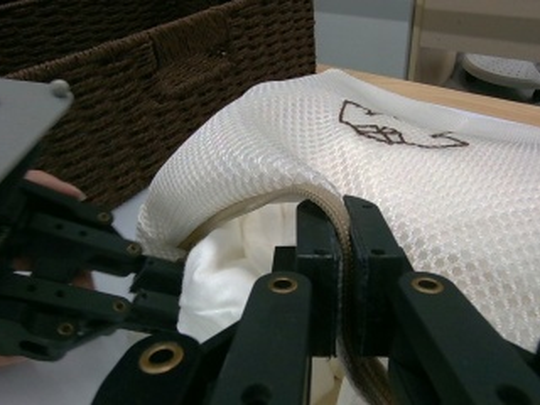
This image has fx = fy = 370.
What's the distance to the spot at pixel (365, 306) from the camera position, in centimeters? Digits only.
7.7

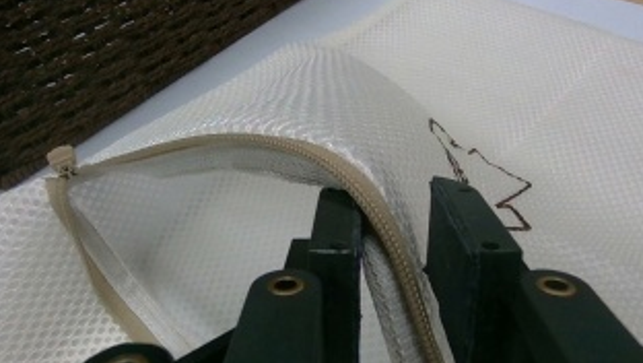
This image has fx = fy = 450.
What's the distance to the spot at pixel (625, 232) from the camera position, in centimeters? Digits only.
18.3

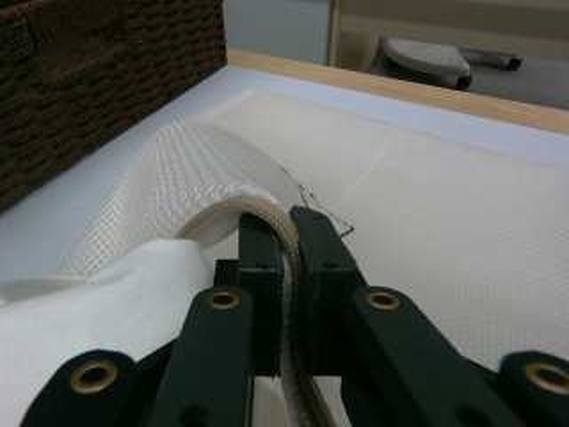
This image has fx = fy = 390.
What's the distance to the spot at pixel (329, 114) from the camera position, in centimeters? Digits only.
35.4

